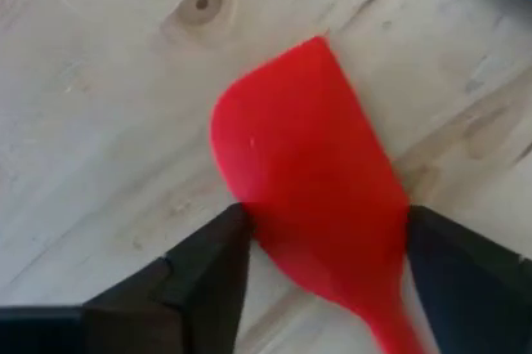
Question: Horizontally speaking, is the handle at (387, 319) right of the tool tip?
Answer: yes

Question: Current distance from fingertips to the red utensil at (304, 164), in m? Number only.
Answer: 0.026

